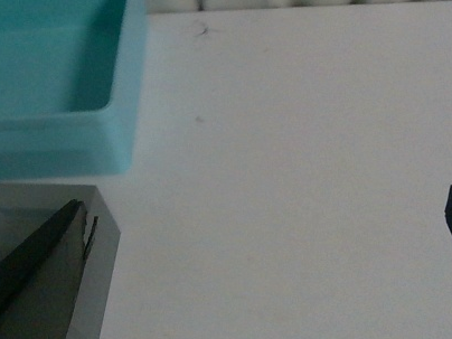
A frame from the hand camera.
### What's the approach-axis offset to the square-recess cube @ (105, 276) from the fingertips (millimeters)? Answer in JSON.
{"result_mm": 160}

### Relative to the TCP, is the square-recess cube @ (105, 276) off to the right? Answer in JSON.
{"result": false}

